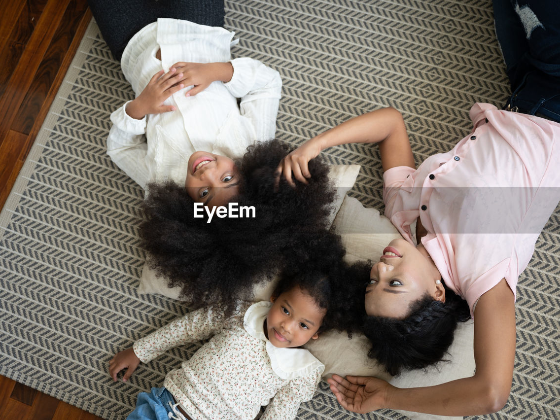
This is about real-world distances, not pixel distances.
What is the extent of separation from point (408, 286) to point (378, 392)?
1.04 feet

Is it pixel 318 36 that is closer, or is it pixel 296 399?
pixel 296 399

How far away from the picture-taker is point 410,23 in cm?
147

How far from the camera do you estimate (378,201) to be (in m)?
1.38

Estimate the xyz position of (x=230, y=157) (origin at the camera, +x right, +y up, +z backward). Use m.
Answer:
(-0.14, 0.15, -1.23)

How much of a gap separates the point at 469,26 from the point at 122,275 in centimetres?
139

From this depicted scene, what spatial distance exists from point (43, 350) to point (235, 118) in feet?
3.00

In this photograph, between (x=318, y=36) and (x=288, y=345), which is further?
(x=318, y=36)

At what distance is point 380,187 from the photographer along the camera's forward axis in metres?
1.39

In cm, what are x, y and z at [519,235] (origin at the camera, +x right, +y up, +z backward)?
(61, -6, -112)

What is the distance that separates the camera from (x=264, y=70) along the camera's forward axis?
134 centimetres

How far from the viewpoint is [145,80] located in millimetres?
1296

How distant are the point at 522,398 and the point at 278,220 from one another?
2.90 ft

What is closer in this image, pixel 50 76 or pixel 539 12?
pixel 539 12

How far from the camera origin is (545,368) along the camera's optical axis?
1273mm

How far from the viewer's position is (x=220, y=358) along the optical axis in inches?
46.0

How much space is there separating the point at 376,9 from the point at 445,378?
1170 millimetres

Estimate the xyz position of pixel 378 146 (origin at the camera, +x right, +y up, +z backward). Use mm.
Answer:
(317, 204, -1414)

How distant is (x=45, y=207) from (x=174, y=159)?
0.49 meters

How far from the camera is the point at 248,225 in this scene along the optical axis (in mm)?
1076

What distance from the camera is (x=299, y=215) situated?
1.12 m
